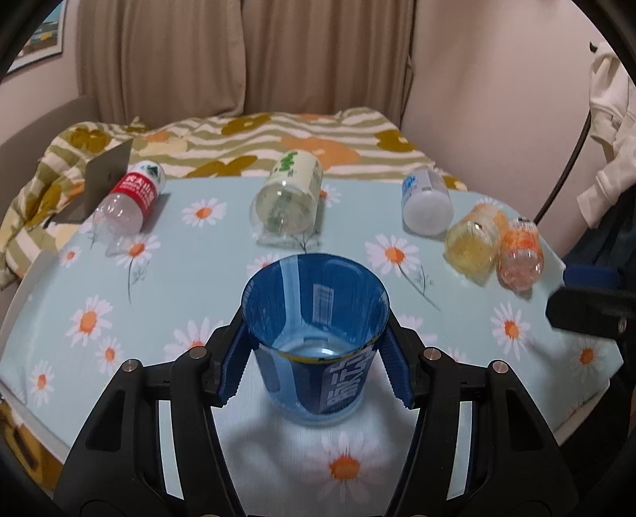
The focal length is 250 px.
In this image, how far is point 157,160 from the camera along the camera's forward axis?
0.782 meters

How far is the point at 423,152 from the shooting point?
1.155 metres

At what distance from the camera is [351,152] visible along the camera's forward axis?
880 mm

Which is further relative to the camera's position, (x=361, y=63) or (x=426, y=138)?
(x=361, y=63)

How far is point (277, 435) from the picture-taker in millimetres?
119

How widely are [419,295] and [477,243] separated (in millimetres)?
81

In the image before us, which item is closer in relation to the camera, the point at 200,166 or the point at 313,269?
the point at 313,269

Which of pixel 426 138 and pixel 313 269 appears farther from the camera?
pixel 426 138

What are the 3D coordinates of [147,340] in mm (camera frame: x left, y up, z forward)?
(138, -79, 154)

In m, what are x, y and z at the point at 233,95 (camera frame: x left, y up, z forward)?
(0.467, 0.828, 1.135)

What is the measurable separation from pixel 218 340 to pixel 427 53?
148.1 centimetres

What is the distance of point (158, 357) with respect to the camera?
0.145 meters

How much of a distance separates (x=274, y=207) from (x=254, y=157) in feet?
1.901

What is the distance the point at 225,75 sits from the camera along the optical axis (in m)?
1.065

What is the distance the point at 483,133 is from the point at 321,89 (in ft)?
3.240

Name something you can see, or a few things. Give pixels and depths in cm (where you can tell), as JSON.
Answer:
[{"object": "blue cup", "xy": [316, 342], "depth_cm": 13.6}, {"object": "grey board", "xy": [107, 175]}, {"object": "daisy tablecloth", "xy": [159, 278], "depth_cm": 20.1}]

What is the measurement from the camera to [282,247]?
0.799ft

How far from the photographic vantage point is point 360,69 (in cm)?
124.1
